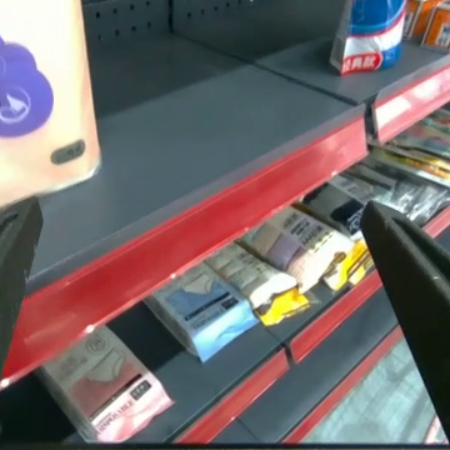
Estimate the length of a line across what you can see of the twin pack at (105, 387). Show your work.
Actual size: about 12.6 cm
Edges: (66, 416), (140, 362)
Size in pixels = sqrt((140 - 66)^2 + (416 - 362)^2) = 92 px
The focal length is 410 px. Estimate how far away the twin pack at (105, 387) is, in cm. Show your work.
Distance from the camera = focal length * actual size / size in pixels = 410 * 12.6 / 92 = 56.2 cm
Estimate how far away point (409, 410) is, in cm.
107.9
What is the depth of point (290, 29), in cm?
55.8
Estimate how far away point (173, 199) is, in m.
0.28
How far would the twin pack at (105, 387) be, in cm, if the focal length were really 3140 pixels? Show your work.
Distance from the camera = focal length * actual size / size in pixels = 3140 * 12.6 / 92 = 430.0 cm
